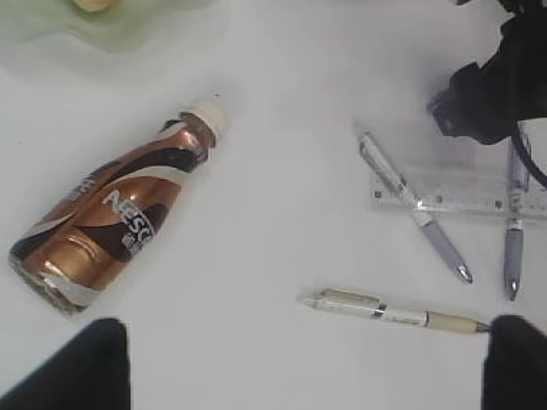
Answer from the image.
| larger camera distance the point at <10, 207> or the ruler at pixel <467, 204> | The ruler at pixel <467, 204>. |
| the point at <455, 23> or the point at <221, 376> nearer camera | The point at <221, 376>. |
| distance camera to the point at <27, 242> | 42 cm. |
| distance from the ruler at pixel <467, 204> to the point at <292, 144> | 14 cm. |
